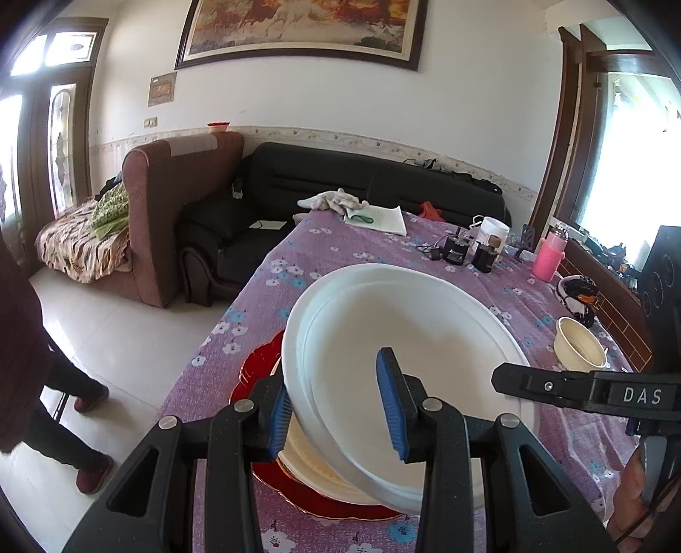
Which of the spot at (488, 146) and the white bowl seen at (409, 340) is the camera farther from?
The spot at (488, 146).
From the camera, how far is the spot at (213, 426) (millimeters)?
64 mm.
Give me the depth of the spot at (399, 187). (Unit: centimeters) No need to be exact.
156 cm.
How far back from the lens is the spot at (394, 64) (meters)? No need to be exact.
1.28 m.
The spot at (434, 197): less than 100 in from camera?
Yes.
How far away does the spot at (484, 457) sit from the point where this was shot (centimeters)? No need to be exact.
6 cm.
